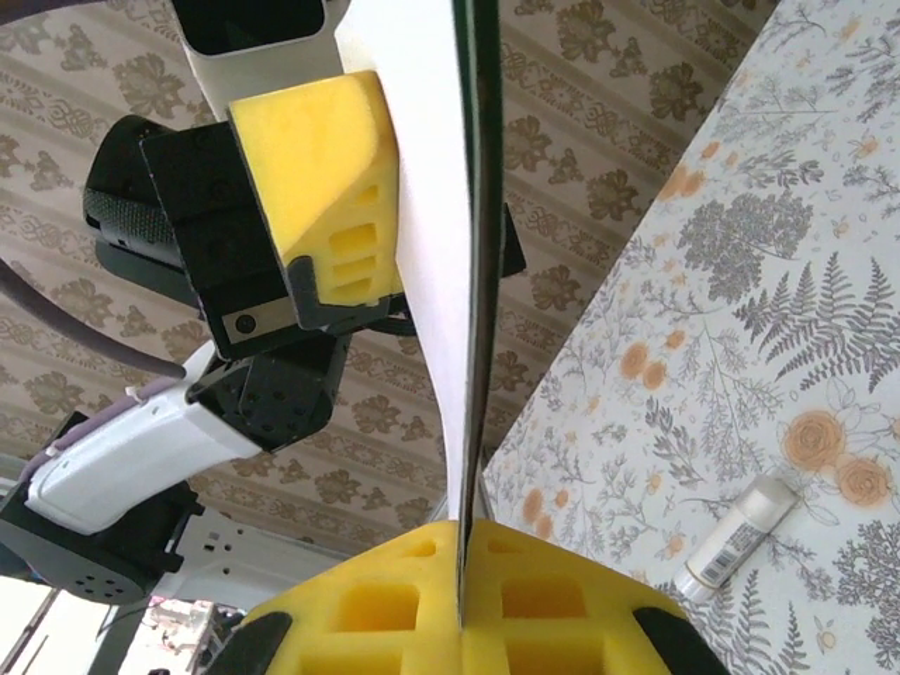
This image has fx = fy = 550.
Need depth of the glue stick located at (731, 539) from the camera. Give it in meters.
Approximately 0.354 meters.
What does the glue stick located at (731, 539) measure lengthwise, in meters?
It's about 0.102 meters long.
